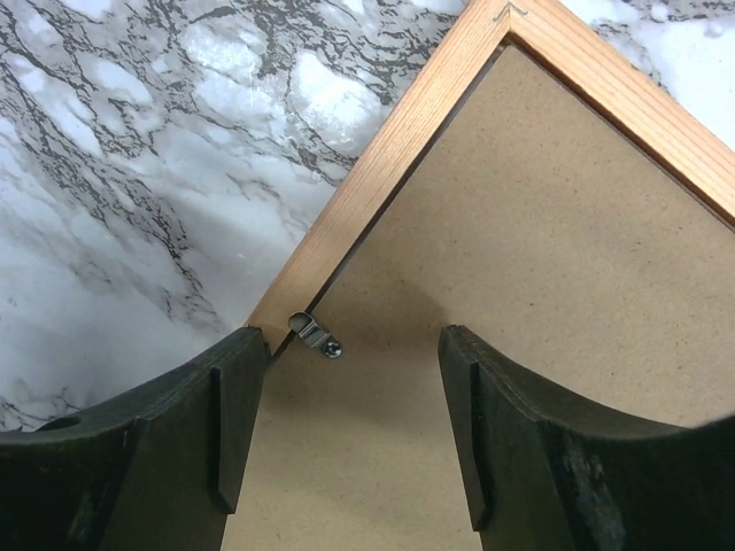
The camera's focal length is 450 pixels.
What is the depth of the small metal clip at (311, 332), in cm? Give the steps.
Physical size ≈ 2.3 cm
Edges: (292, 314), (338, 358)
Apparent size = √((338 − 292)² + (358 − 314)²) = 64 px
Depth = focal length × physical size / apparent size = 450 × 2.3 / 64 = 16.2 cm
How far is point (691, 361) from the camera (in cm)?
16.4
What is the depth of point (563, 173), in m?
0.145
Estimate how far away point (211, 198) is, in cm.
16.1
